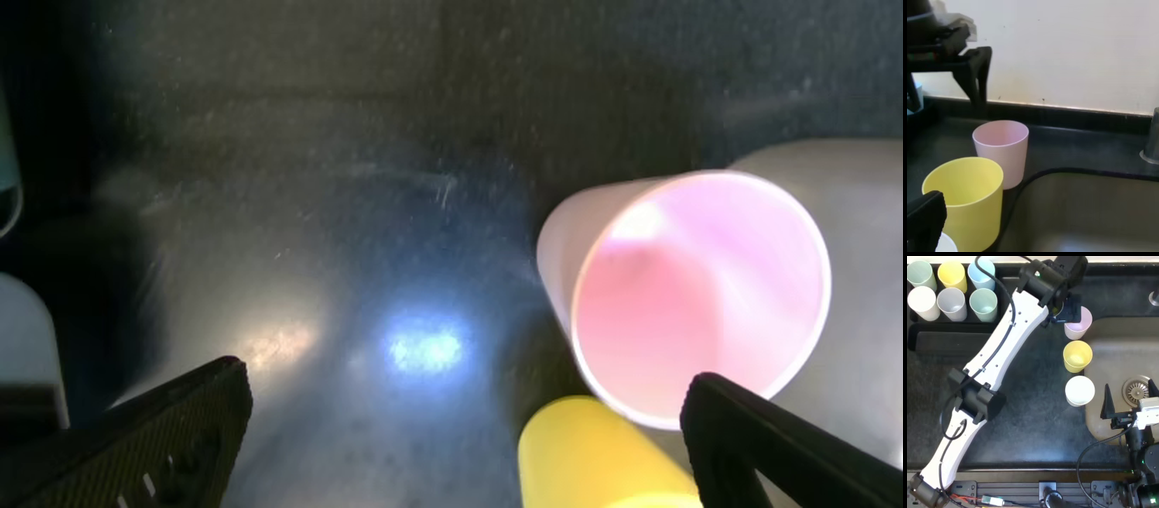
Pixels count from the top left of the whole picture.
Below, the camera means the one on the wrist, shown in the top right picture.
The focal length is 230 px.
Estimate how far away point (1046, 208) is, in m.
0.306
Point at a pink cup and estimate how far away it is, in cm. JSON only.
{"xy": [1001, 151], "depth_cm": 28.7}
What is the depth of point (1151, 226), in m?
0.291
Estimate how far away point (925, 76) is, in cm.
50.4
